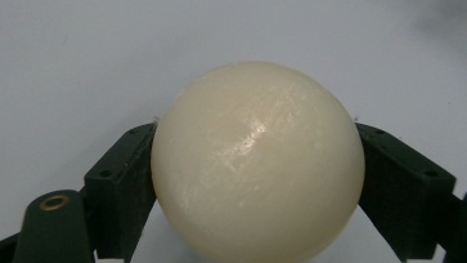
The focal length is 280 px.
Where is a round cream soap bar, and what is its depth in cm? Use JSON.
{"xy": [257, 160], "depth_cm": 7.0}
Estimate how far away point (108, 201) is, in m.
0.066
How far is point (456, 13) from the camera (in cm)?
20.7
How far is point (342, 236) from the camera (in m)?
0.137
